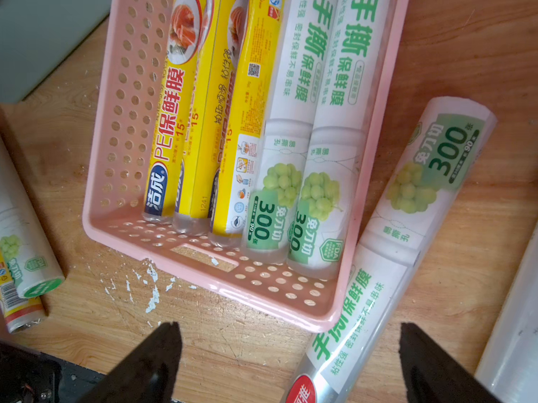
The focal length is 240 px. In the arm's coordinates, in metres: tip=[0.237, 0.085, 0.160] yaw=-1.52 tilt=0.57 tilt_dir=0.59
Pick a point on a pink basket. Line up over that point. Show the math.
Pink basket: pixel (304, 300)
Going straight down, the gripper lands at: (335, 270)
Offset right in the picture ≈ -0.020 m
Offset up in the picture ≈ -0.017 m
Picture right, in the arm's axes = (cos(yaw), sin(yaw)) = (cos(-1.52), sin(-1.52)) = (0.051, -0.999)
Picture up, in the arm's axes = (-sin(yaw), cos(yaw)) = (0.999, 0.051)
Move = offset right * picture right + offset up * picture up = -0.020 * (0.051, -0.999) + (-0.017) * (0.999, 0.051) = (-0.018, 0.019) m
New position = tip + move = (0.237, 0.085) + (-0.018, 0.019) = (0.219, 0.104) m
Length of the move = sqrt((-0.018)^2 + 0.019^2) = 0.026 m
Lined up before the move (within 0.02 m)? 0.026 >= 0.02, so no
